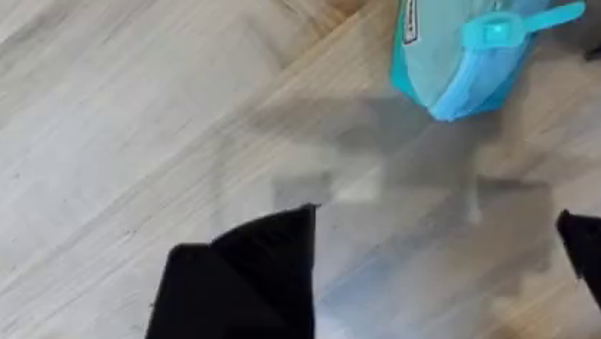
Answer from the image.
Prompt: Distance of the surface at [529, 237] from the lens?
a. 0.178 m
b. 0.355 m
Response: b

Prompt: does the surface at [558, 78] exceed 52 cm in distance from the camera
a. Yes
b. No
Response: b

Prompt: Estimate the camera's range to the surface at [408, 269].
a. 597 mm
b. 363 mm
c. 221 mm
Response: b

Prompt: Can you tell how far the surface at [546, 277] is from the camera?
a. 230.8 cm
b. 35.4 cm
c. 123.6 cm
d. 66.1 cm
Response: b

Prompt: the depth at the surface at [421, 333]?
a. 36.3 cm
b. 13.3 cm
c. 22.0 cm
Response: a

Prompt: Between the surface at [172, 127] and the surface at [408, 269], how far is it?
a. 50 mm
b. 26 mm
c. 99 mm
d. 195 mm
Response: d

